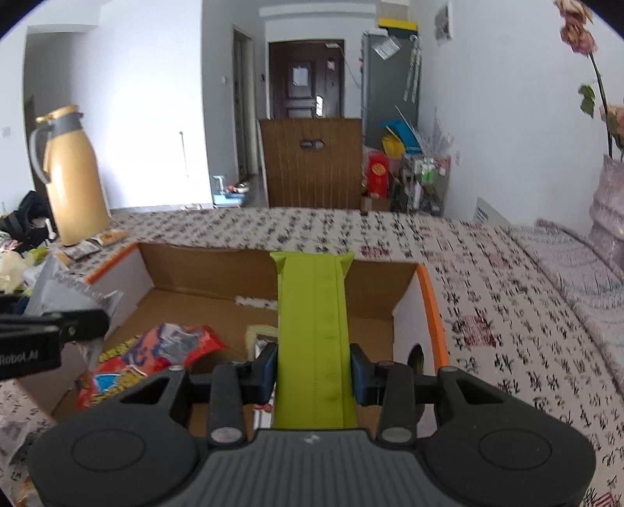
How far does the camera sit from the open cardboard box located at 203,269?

12.1 in

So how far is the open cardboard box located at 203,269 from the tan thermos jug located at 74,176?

17.3 in

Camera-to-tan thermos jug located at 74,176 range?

16.5 in

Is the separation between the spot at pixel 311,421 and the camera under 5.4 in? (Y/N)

Y

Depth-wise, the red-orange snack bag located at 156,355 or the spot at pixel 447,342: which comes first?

the red-orange snack bag located at 156,355

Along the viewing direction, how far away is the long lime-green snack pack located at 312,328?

5.2 in

